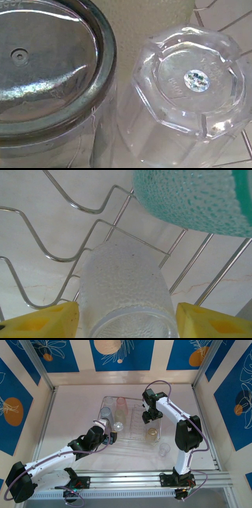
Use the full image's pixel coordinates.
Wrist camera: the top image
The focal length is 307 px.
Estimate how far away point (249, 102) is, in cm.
15.8
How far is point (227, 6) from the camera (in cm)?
34.4
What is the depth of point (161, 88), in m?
0.15
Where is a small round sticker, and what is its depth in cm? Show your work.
Location: (196, 80)
Opposite edges: (187, 72), (205, 90)
Size in the image = √((205 - 187)² + (90 - 72)²) = 25 px
Actual size ≈ 1.3 cm
Depth = focal length · actual size / size in the image = 307 · 1.3 / 25 = 16.0 cm
